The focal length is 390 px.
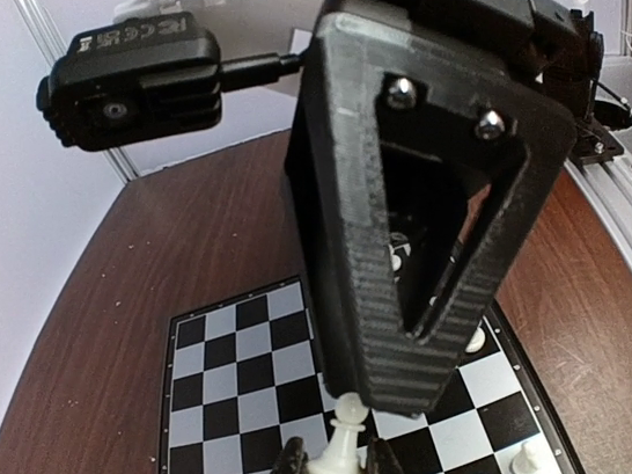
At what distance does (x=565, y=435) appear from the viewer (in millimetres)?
177

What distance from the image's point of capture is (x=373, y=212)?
73mm

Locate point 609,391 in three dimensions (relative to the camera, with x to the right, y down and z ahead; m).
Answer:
(0.195, 0.101, 0.194)

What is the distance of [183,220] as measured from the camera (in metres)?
0.523

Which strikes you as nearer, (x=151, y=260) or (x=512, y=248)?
(x=512, y=248)

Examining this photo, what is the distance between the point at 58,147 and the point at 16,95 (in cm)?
12.7

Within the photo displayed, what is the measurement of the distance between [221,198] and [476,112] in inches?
19.16

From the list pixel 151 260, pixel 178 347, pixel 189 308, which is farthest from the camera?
pixel 151 260

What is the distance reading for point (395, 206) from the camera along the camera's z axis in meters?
0.126

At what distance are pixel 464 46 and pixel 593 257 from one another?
0.283 m

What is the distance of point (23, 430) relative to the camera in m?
0.332

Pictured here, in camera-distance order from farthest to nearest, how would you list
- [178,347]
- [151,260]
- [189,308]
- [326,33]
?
[151,260] → [189,308] → [178,347] → [326,33]

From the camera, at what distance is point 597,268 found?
0.263 m

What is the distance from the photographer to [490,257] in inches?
2.99

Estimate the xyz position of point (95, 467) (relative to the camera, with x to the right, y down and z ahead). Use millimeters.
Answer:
(-206, 207, 276)

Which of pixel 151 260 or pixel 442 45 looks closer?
pixel 442 45

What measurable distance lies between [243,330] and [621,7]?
77.1 cm

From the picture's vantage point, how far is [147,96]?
0.094 meters

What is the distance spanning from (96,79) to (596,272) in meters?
0.343

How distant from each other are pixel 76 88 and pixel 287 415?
0.777 feet

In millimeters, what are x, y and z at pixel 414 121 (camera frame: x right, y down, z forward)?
(21, -25, 79)

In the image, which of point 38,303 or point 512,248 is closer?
point 512,248

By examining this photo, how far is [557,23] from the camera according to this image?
7.6cm
